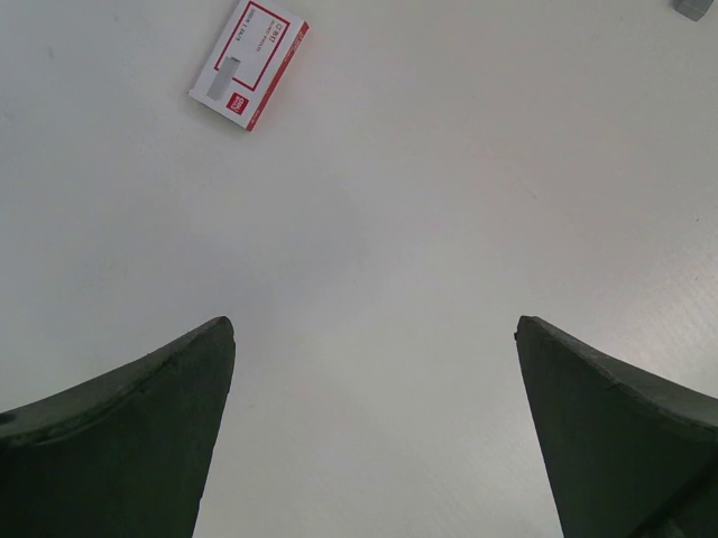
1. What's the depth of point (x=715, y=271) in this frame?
25.2 cm
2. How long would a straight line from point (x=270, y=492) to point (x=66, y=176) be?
23.0 cm
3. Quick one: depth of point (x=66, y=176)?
30.5 cm
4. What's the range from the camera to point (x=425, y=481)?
27.8 cm
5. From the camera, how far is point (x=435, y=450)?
27.7 cm
